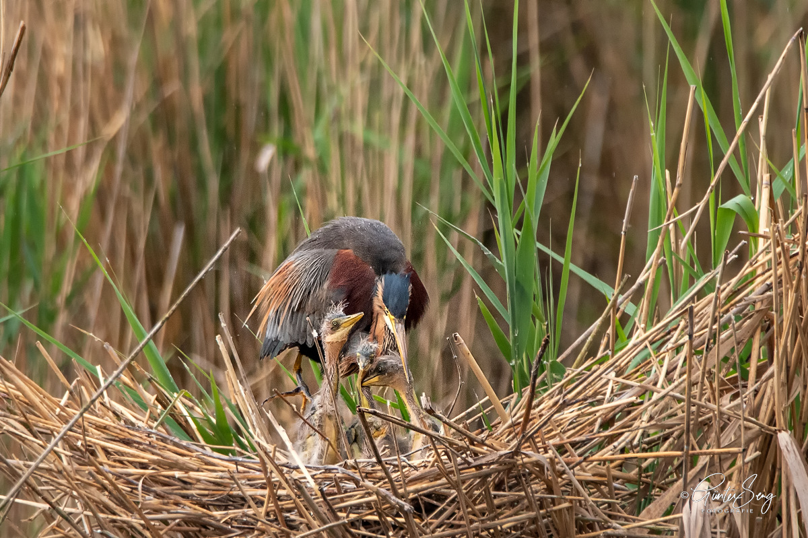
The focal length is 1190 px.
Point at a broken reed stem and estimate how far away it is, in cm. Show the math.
Pixel: (668, 211)
Edge pixels: (642, 328), (695, 88)
Span in the image = √((695 - 642)² + (328 - 88)²) = 246 px
Actual span ≈ 38.8 cm
Depth = focal length × actual span / span in the image = 1190 × 38.8 / 246 = 187.7 cm
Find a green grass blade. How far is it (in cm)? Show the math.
Pixel: (433, 125)
Edge pixels: (363, 38), (493, 201)
Span in the image = √((493 - 363)² + (201 - 38)²) = 208 px
Actual span ≈ 35.3 cm
Depth = focal length × actual span / span in the image = 1190 × 35.3 / 208 = 202.0 cm
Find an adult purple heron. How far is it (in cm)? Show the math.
Pixel: (346, 281)
Edge pixels: (258, 328), (409, 262)
Span in the image = √((409 - 258)² + (328 - 262)²) = 165 px
Actual span ≈ 33.2 cm
Depth = focal length × actual span / span in the image = 1190 × 33.2 / 165 = 239.4 cm
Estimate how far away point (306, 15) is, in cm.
279.6
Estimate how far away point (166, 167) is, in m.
2.880
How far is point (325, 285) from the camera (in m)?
2.397
